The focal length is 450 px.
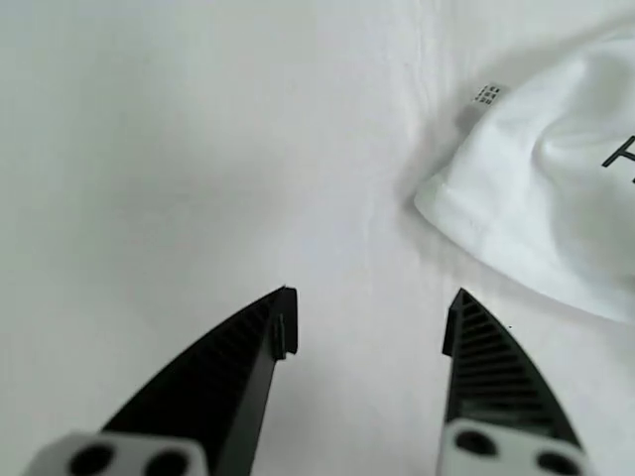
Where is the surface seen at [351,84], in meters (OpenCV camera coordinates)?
(0.022, -0.072, 0.221)

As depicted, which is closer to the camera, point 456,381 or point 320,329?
point 456,381

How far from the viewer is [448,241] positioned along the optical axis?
223 millimetres

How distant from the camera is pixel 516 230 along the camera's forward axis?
8.46 inches

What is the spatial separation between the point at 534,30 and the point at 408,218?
100 millimetres

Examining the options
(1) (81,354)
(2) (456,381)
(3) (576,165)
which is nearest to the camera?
(2) (456,381)

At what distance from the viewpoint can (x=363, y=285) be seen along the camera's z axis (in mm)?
234

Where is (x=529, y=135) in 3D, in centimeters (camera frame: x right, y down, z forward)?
(10.2, -4.5, 20.8)

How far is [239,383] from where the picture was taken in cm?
9.4

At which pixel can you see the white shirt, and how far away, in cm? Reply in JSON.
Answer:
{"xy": [546, 208], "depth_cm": 21.1}

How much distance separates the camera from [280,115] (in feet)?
0.76

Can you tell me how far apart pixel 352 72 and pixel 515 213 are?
103mm

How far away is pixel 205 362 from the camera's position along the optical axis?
0.10 m

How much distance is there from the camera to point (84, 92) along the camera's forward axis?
25.5 cm

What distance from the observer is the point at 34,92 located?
0.860ft

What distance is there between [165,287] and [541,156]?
0.21 metres

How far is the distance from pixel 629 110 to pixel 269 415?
0.771 feet

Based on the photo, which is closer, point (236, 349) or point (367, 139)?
point (236, 349)
